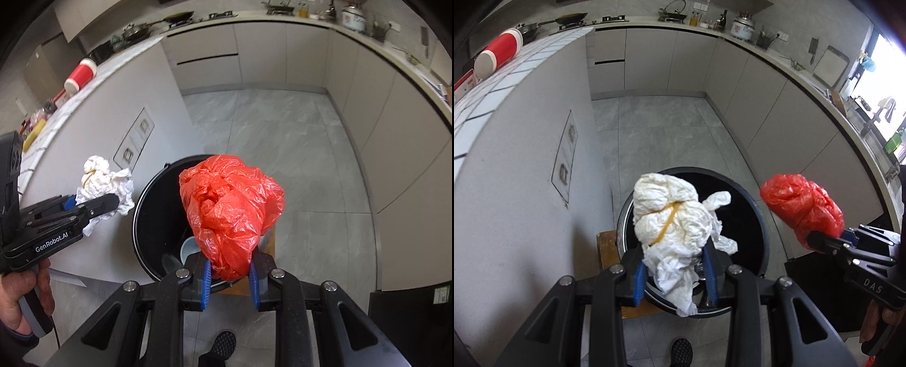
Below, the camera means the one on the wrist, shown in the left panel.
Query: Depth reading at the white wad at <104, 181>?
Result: 154mm
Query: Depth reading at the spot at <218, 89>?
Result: 1698mm
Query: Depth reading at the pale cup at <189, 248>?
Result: 395mm
